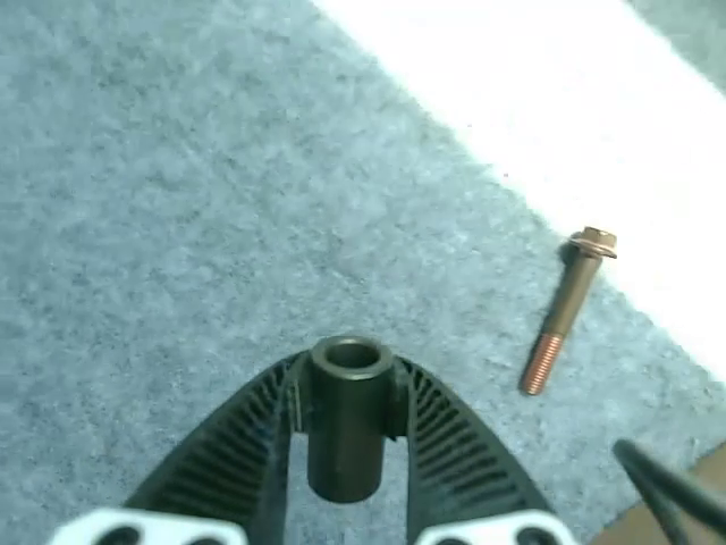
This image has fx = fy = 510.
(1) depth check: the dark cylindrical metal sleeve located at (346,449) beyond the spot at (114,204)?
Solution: No.
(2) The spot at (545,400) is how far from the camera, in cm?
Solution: The depth is 22.5 cm.
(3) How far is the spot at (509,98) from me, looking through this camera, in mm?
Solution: About 211 mm.
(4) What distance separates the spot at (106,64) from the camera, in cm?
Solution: 20.8 cm or so.
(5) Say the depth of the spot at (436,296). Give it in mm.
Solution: Looks like 220 mm.
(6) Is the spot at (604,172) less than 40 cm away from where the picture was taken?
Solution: Yes.
